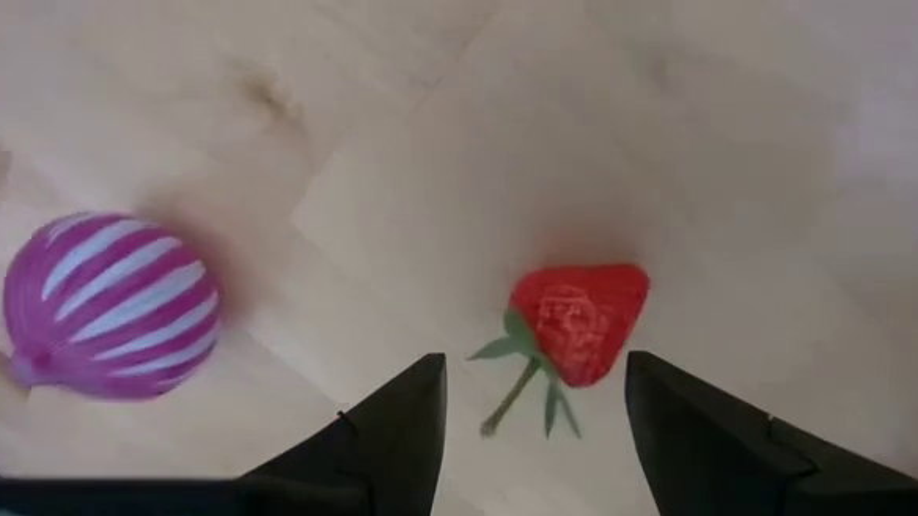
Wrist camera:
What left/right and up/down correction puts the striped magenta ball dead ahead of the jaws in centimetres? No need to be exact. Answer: left by 11, up by 0
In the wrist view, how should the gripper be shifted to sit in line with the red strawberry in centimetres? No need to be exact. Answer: right by 1, up by 1
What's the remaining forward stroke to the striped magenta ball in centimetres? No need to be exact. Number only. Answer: 2
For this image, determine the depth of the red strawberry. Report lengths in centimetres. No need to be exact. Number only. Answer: 12
